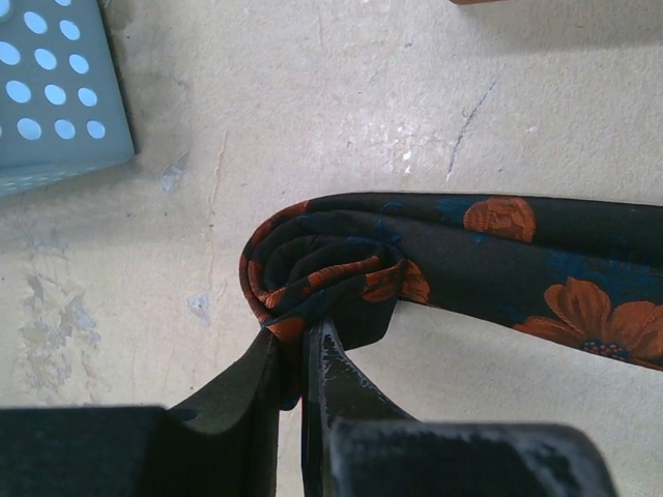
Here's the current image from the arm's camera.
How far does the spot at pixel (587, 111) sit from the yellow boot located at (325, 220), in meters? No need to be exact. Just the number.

not in view

